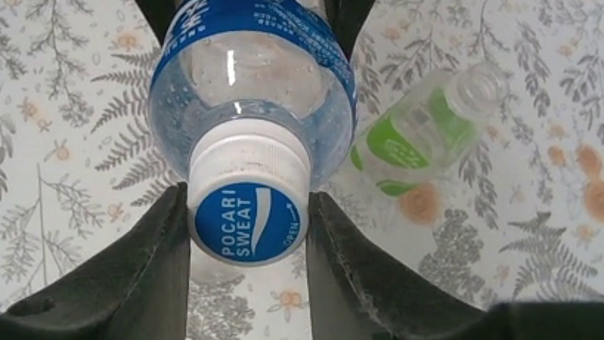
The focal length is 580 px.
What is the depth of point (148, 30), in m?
0.486
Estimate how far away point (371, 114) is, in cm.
51.4
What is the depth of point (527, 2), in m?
0.620
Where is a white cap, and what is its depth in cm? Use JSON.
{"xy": [250, 167], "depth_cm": 13.3}
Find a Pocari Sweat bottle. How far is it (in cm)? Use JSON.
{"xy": [253, 98], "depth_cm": 15.3}
